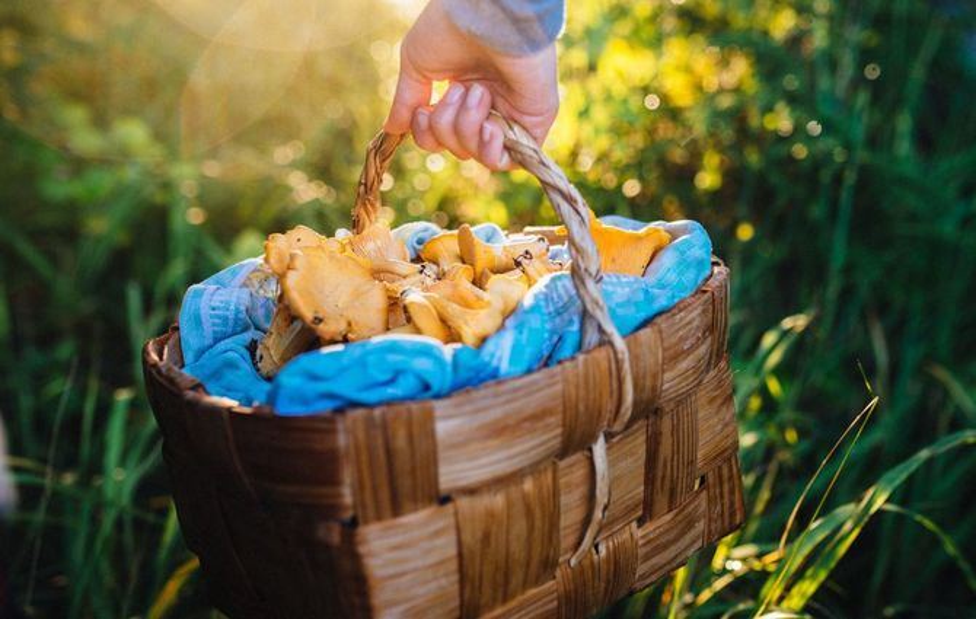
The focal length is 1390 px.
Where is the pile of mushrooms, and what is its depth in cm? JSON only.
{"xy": [415, 289], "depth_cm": 83.7}
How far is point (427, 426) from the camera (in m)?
0.724
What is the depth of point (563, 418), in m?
0.766
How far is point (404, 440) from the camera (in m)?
0.722
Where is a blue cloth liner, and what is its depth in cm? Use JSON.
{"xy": [415, 356], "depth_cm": 74.5}
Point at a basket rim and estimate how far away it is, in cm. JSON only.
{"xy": [209, 401], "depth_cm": 74.4}
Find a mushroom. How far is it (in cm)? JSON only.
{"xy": [627, 246], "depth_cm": 90.3}
